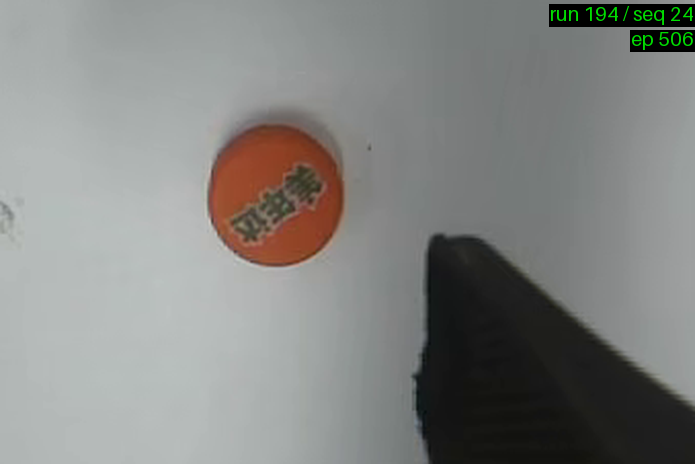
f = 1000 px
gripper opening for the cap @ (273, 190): 29 mm.
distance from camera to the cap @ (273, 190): 214 mm.
